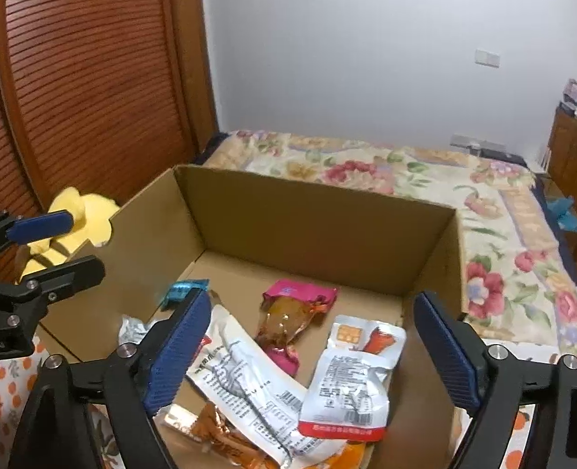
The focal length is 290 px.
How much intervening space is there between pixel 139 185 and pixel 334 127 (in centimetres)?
143.1

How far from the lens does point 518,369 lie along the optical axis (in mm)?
55

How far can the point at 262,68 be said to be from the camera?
1.80 metres

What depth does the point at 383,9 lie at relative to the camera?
126.3 cm

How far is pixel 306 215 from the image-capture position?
27.8 centimetres

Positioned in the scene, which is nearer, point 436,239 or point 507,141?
point 436,239

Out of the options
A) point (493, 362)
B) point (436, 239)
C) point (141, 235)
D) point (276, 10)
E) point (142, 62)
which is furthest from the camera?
point (276, 10)

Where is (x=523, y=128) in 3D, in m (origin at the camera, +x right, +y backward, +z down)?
(1.578, -1.357, -0.690)

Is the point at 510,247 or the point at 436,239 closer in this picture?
the point at 436,239

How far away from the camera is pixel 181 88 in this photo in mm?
1022

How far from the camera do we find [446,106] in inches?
59.92

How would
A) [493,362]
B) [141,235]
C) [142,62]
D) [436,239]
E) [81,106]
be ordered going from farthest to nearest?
[142,62], [81,106], [141,235], [436,239], [493,362]

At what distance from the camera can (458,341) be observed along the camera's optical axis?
0.07m

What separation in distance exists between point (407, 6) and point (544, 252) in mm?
1533

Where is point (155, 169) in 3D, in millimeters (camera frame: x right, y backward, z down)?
(-526, -1020, -243)

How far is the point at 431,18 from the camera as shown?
1.19 meters

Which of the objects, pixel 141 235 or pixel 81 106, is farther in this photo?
pixel 81 106

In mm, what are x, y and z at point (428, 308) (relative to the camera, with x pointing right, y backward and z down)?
(50, -94, 28)

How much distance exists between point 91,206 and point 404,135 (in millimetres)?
1851

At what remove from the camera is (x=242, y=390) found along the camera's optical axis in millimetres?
205

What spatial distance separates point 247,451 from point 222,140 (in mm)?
1084

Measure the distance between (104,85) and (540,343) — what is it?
1.39 meters

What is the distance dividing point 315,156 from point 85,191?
0.88m
